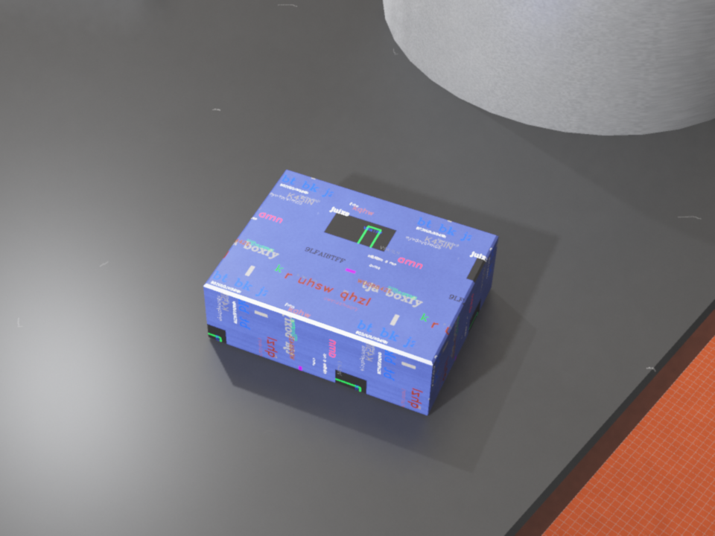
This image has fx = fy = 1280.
### Distance of the box located at [352, 289] from the lens? Roughly is fine.
45 cm

### Which one is less deep in the scene, the point at [299, 202] or the point at [598, 496]?
the point at [299, 202]

### What distance is the point at [121, 405] from the camera at? Roughly is fine.
45 cm

